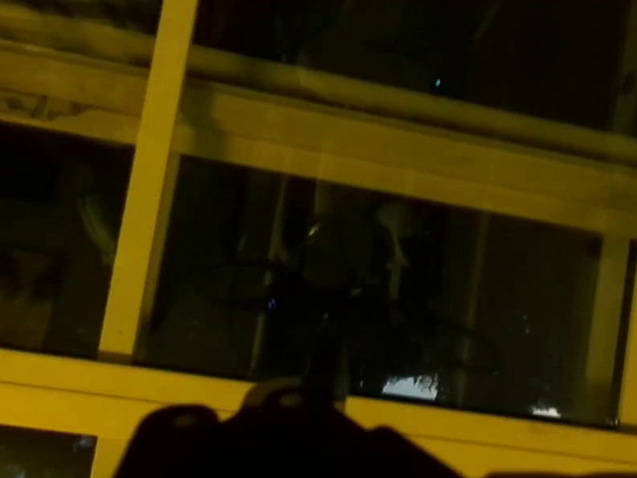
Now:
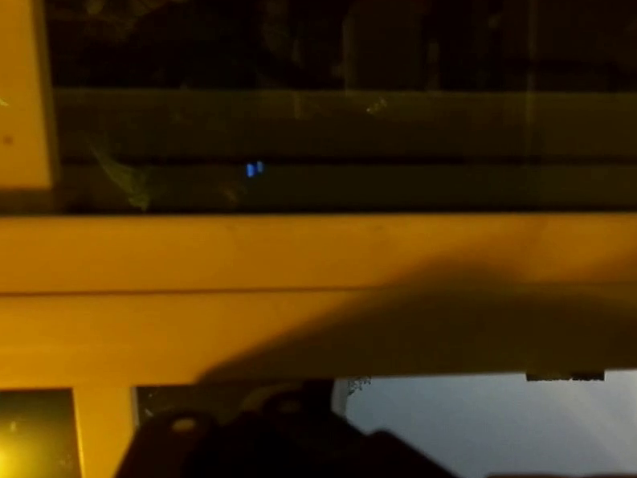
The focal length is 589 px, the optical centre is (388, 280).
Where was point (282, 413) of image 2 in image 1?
on the gripper
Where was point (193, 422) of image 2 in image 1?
on the gripper
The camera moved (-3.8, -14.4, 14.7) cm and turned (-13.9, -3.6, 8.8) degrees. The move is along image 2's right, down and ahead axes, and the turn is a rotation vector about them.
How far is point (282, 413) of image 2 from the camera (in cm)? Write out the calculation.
Same point in image 1: it moves with the camera, so can't triangulate
Depth by eye ≈ 11.3 cm
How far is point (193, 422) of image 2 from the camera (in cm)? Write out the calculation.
Same point in image 1: it moves with the camera, so can't triangulate
Depth by eye ≈ 10.7 cm
